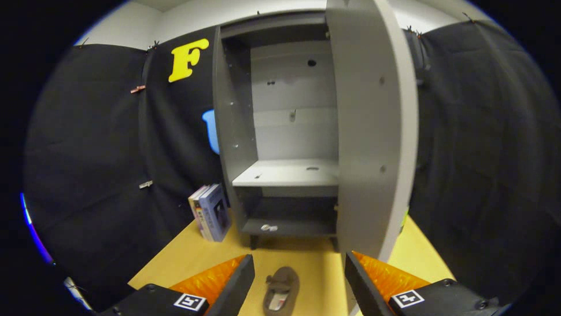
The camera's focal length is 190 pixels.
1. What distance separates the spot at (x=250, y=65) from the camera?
71.8cm
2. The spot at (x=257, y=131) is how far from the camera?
80.3cm
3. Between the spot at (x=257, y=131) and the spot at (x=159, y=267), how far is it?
78.1cm
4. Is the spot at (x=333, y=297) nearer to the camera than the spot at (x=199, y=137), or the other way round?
the spot at (x=333, y=297)
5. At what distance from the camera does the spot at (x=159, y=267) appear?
51.5cm
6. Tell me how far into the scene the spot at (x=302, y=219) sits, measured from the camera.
66.3cm
